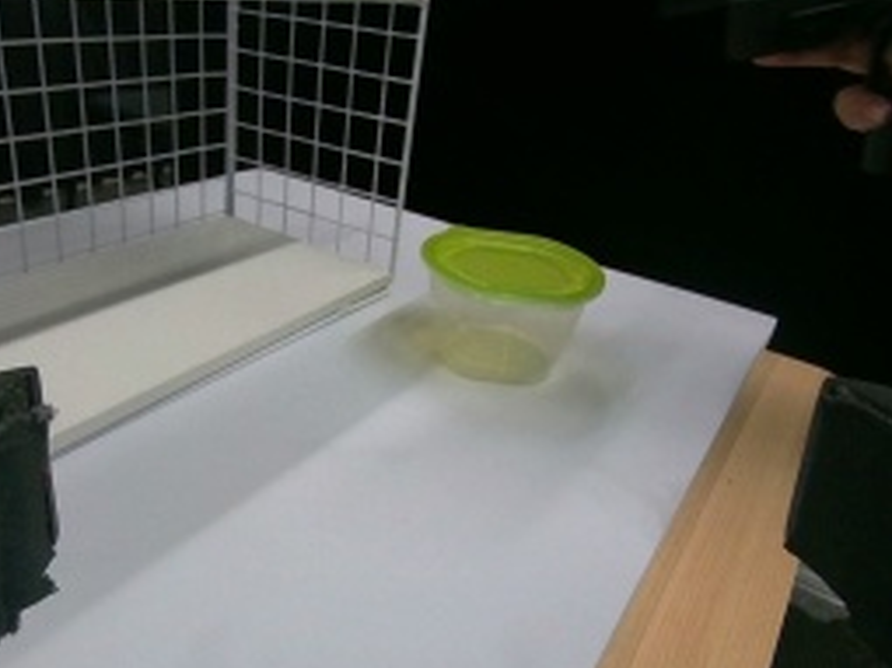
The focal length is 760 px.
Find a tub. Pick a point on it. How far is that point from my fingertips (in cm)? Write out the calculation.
Where the fingertips would meet: pixel (414, 425), depth ≈ 11.4 cm
Tub: pixel (512, 299), depth ≈ 39.2 cm
Ahead = object depth - fingertip depth = 39.2 - 11.4 = 27.8 cm
Right of the fingertips ≈ 7.4 cm
Down from the fingertips ≈ -4.7 cm
Straight-line distance = √(ahead² + right² + down²) = √(27.8² + 7.4² + (-4.7)²) = 29.1 cm
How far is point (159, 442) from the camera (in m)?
0.351
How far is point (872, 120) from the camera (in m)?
0.359
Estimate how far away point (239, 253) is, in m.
0.529
